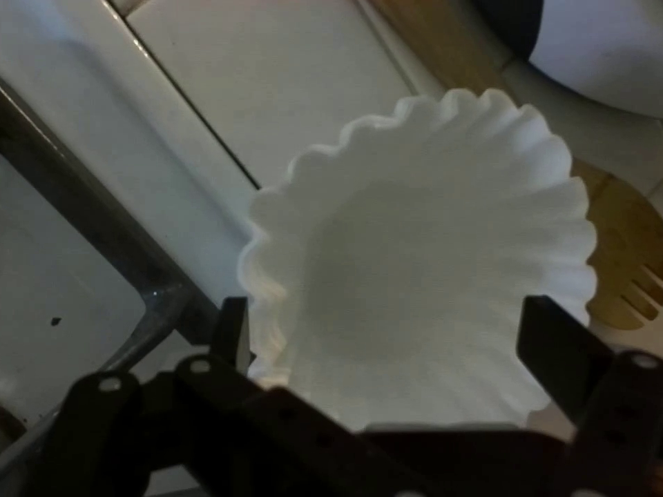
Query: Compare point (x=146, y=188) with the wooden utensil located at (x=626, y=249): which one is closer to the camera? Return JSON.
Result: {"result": "point (x=146, y=188)"}
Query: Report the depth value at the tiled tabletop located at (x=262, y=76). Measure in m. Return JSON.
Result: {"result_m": 0.202}
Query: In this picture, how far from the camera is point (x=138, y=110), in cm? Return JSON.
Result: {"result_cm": 18.7}
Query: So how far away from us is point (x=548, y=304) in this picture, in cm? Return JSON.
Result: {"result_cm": 15.2}
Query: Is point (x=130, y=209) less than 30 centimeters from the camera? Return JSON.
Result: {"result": true}
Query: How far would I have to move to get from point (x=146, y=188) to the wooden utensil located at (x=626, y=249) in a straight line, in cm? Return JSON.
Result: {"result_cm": 25.1}
